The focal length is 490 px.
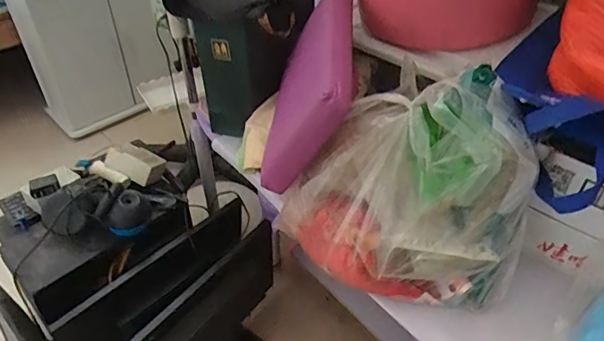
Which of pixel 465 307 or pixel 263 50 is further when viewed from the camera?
pixel 263 50

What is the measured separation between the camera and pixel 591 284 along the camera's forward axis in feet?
2.449

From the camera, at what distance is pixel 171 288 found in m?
1.155

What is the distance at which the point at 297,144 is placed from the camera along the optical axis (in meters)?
0.768

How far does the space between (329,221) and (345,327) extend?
2.283ft

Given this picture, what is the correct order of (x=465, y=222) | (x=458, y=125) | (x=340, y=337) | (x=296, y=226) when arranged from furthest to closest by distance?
(x=340, y=337) → (x=296, y=226) → (x=465, y=222) → (x=458, y=125)

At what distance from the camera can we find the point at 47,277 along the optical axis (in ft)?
3.525

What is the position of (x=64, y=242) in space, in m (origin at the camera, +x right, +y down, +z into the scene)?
(-0.510, 0.155, 1.055)

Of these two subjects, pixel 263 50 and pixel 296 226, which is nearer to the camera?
pixel 296 226

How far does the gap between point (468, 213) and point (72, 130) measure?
172.5 cm

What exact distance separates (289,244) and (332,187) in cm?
69.2

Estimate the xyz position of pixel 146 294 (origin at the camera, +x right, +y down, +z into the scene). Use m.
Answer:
(-0.354, 0.283, 1.120)

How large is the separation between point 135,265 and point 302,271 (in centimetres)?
50.0

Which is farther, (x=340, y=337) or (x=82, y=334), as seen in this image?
(x=340, y=337)

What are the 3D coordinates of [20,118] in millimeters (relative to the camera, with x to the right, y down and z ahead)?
(-1151, -210, 2005)

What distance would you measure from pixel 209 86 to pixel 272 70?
5.50 inches

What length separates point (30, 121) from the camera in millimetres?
2002

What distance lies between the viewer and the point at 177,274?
3.795ft

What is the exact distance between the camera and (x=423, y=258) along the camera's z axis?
0.713 metres

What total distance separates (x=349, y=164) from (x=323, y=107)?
0.339 ft

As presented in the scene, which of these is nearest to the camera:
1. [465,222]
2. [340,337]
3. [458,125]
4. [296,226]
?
[458,125]

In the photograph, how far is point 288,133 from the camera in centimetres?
78.5

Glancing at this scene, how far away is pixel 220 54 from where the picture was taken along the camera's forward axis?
980 millimetres
